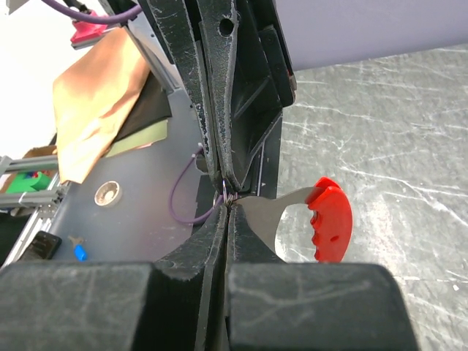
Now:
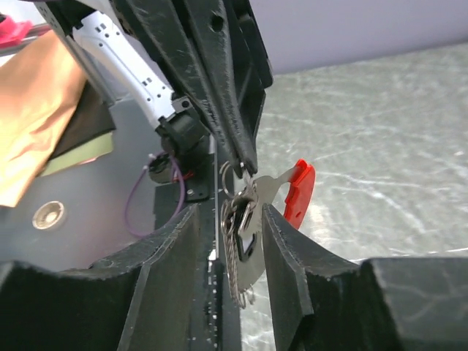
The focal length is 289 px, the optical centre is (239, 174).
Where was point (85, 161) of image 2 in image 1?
[142, 145]
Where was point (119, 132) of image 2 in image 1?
[174, 120]
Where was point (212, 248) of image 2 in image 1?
hidden
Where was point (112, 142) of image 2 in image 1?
[167, 129]
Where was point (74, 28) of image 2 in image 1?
[129, 19]
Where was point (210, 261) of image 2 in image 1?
hidden
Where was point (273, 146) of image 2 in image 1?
[324, 142]
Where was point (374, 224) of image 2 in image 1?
[431, 240]
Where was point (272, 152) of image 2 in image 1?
[321, 149]
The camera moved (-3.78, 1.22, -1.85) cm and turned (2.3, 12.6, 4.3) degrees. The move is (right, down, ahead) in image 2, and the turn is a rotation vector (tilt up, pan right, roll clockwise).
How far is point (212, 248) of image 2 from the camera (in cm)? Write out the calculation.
Same point in image 1: hidden, so can't triangulate
Depth: about 51.0 cm
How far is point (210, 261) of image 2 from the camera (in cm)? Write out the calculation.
Same point in image 1: hidden, so can't triangulate
Depth: about 49.7 cm
